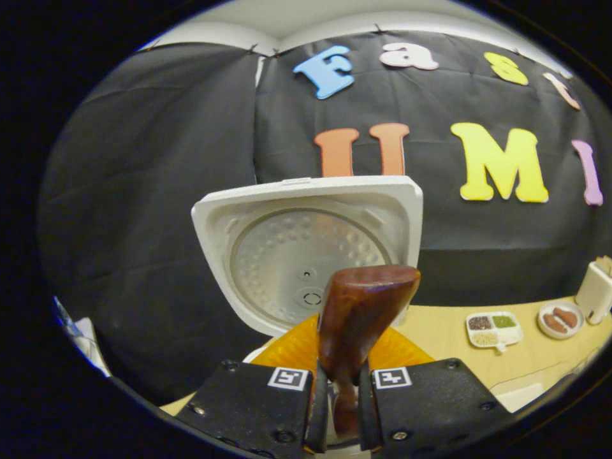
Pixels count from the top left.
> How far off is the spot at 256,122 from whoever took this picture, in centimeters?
That's 77.8 cm.
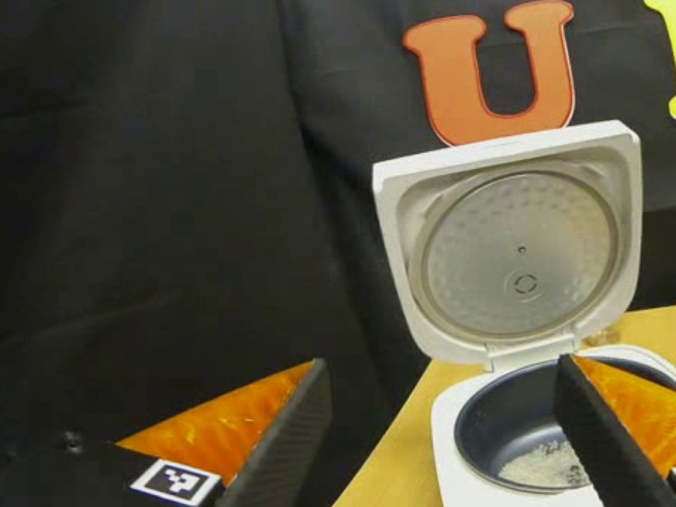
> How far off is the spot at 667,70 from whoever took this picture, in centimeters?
That's 57.7 cm.
